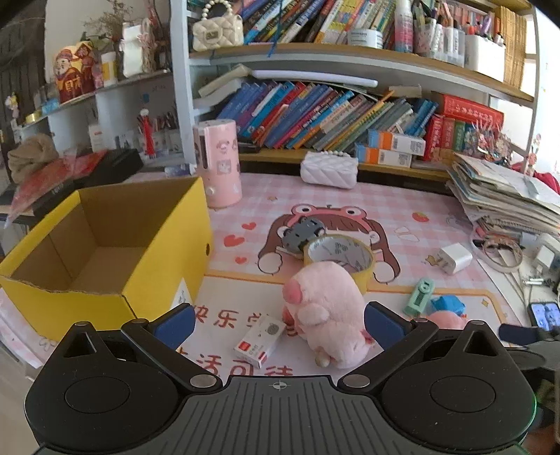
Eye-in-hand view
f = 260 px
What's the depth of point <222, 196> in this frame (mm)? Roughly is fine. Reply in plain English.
The distance between the camera and point <222, 196> comes out to 502 millimeters.
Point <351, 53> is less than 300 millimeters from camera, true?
no
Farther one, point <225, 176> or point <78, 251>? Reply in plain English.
Between point <225, 176> and point <78, 251>, the one lying at greater depth is point <225, 176>.
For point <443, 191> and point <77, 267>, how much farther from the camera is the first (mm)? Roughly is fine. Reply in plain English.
The offset in depth of point <443, 191> relative to point <77, 267> is 256 millimeters.
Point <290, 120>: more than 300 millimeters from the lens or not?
yes
